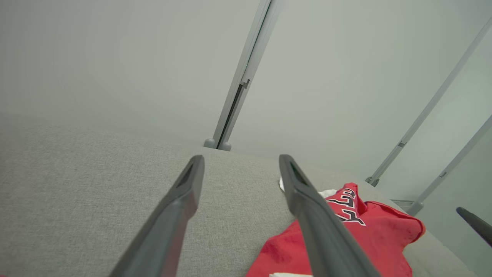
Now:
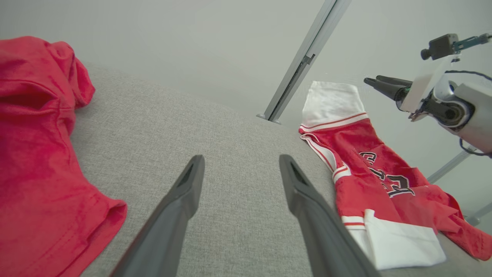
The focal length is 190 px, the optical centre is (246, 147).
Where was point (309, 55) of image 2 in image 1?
[244, 81]
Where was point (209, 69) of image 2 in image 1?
[148, 102]
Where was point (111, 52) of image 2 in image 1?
[37, 95]
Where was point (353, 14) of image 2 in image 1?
[276, 42]
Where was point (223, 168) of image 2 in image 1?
[138, 212]
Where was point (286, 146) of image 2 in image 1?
[218, 174]
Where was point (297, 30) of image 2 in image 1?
[229, 60]
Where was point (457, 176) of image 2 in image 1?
[397, 168]
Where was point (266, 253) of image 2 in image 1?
out of view
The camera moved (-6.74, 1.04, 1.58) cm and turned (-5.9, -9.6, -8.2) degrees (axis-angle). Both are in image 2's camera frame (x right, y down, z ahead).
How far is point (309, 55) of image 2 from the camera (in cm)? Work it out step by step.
Same point in image 1: (244, 81)
Lens distortion: small
With the camera's turn undone = (244, 81) rotated by (5.9, 9.6, 8.2) degrees = (288, 60)
Disparity in x = 288 − 309 = -21 px
Pixels from centre = 288 − 246 = 42 px
Depth = (focal length × move right − pixels from centre × move ahead) ÷ disparity = (190 × (-6.74) − 42 × 1.58) ÷ (-21) = (-1280.6 − 66.36) ÷ (-21) = -1346.96 ÷ (-21) = 64.1 cm
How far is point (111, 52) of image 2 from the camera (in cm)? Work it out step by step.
Same point in image 1: (37, 95)
Lens distortion: too large to triangulate
Estimated depth ≈ 58.8 cm
